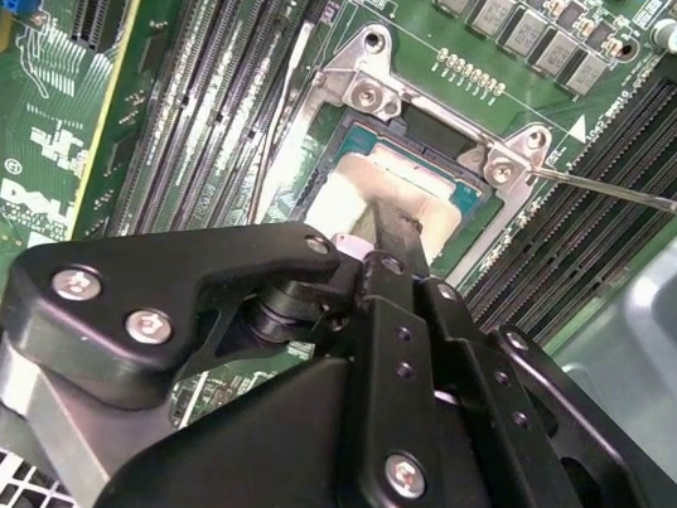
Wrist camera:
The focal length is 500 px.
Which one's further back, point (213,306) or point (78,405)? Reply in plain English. The farther one is point (213,306).
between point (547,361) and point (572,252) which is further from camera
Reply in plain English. It would be point (572,252).
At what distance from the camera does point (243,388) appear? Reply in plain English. It's roughly 8.3 inches from the lens.
